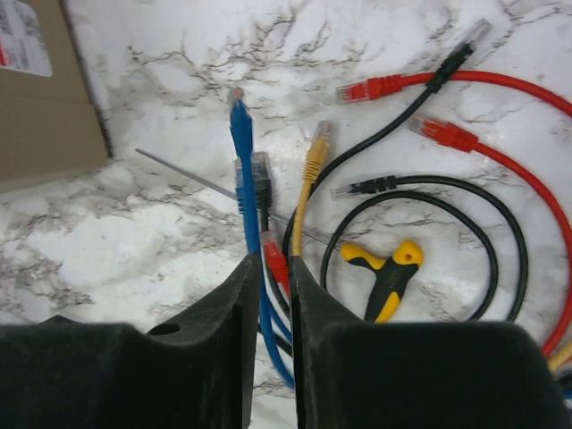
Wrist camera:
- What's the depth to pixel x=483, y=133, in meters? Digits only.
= 0.222
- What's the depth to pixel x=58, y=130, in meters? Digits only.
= 0.272
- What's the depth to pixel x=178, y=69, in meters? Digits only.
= 0.284
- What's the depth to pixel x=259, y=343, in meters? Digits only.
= 0.319
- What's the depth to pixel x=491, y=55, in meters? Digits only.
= 0.212
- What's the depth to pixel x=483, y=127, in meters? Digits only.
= 0.221
